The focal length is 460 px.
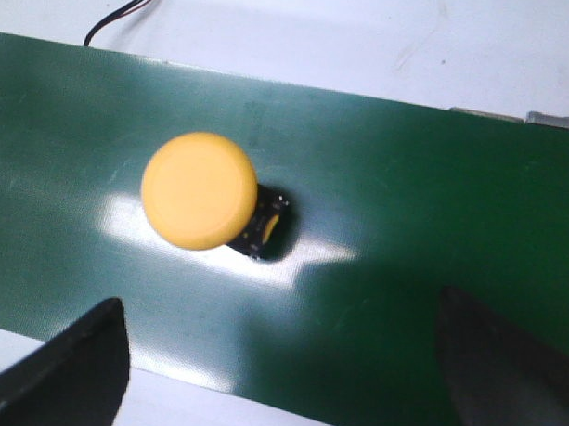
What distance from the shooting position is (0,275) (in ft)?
0.740

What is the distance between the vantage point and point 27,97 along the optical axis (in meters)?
0.236

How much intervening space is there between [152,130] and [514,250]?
0.176 m

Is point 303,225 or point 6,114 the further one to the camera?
point 6,114

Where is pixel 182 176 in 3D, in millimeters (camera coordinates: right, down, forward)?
(-32, -11, 142)

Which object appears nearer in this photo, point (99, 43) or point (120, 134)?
point (120, 134)

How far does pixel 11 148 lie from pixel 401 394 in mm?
222

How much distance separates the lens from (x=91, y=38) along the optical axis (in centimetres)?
29.2

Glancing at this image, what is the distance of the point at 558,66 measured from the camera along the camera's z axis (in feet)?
0.908

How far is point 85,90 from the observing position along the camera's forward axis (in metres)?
0.233

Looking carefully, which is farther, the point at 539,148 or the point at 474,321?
the point at 539,148

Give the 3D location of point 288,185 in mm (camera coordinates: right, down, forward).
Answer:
(2, -13, 215)

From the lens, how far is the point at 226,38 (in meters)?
0.304

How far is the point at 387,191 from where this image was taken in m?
0.210

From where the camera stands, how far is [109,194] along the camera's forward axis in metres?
0.224

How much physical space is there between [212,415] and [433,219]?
16.9cm

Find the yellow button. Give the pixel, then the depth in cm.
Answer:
(198, 189), 14.1 cm

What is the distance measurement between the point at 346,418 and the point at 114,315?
132mm
